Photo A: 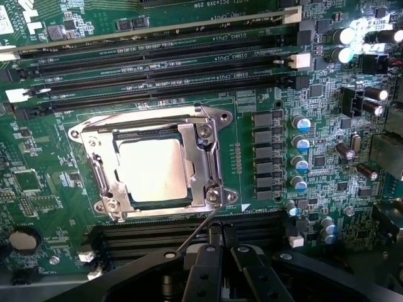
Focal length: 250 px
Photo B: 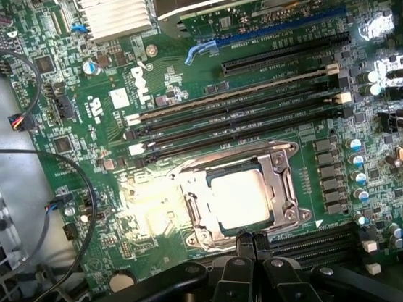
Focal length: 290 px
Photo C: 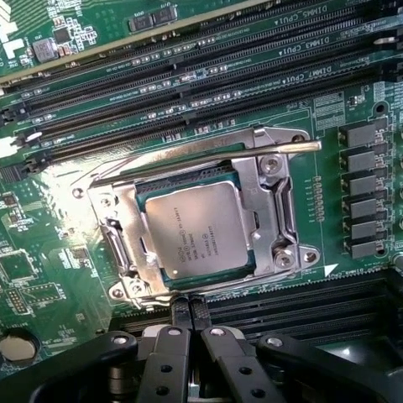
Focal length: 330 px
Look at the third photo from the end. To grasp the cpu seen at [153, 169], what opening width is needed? 4.3 cm, roughly.
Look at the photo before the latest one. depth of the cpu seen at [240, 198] The cpu seen at [240, 198] sits about 21.6 cm away.
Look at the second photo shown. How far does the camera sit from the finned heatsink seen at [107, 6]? I'd say 18.6 cm.
